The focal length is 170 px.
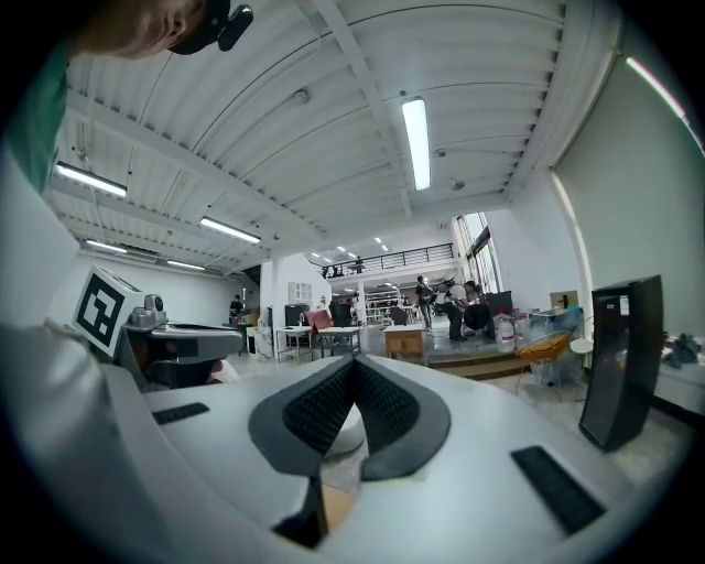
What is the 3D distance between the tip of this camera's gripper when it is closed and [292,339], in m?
4.658

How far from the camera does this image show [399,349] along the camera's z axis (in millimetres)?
2560

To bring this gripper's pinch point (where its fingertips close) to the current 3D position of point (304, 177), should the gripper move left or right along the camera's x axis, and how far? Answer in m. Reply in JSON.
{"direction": "left", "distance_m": 0.711}

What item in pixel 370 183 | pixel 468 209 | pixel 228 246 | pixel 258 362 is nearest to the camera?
pixel 370 183

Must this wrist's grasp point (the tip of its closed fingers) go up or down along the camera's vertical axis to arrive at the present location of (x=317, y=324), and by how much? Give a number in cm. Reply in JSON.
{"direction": "down", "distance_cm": 122.3}

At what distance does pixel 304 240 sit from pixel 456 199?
350.6 cm

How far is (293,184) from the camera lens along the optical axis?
2176 mm

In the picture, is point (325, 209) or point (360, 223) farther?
point (360, 223)

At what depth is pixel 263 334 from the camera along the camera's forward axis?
3.803 metres

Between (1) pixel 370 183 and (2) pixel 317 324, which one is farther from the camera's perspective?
(2) pixel 317 324

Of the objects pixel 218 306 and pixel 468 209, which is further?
pixel 218 306

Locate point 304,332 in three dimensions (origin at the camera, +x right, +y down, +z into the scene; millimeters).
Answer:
(-1187, 1358, 3605)

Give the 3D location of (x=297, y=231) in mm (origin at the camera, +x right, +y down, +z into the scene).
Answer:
(-1336, -954, 3631)

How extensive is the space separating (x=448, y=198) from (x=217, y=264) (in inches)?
279.15

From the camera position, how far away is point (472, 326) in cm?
277.2

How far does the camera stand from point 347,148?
1.659m

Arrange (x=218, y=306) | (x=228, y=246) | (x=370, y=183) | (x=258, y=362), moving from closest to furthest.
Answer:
(x=370, y=183) < (x=258, y=362) < (x=228, y=246) < (x=218, y=306)

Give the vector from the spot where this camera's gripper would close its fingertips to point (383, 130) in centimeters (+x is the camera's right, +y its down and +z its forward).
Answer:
(29.2, -151.9, 127.0)

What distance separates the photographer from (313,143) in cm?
154.7

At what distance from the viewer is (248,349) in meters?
3.696

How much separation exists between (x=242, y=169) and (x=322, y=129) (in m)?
1.161

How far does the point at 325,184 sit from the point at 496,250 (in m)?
4.225

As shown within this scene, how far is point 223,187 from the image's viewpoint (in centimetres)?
171.4

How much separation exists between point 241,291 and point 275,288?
291.9 centimetres

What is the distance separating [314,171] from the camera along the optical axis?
197.4 centimetres

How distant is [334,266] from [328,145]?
487.1 centimetres

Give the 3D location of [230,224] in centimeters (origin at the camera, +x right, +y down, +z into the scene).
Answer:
(-260.4, -102.2, 288.9)
